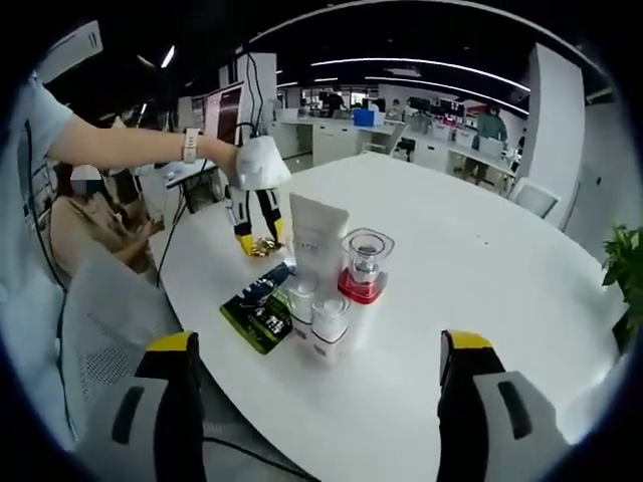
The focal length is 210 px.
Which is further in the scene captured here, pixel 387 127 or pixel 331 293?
pixel 387 127

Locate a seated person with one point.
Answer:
(85,226)

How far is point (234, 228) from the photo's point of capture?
12.93 inches

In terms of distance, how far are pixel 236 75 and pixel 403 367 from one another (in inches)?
36.60

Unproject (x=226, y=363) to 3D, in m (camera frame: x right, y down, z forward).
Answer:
(-0.121, 0.158, 0.224)

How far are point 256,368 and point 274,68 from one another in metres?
5.08

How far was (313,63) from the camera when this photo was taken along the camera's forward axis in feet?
13.11

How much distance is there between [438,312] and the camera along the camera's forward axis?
284mm

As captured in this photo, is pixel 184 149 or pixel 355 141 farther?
pixel 355 141

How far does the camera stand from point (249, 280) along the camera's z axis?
13.74 inches

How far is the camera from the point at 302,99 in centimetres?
455.9

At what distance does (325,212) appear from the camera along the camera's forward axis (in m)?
0.17

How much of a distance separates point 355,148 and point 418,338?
269.8 centimetres

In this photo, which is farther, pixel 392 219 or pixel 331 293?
pixel 392 219

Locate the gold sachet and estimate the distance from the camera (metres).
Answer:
(267, 246), 0.400 metres

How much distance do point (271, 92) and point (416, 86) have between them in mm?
3410

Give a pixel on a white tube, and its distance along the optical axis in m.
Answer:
(316, 239), 0.183 m

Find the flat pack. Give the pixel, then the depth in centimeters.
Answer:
(263,306), 30.1 centimeters

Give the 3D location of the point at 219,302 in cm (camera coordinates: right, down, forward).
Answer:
(-16.1, 9.9, 30.6)

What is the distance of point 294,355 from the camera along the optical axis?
0.788ft

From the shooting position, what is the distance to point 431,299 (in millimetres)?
307
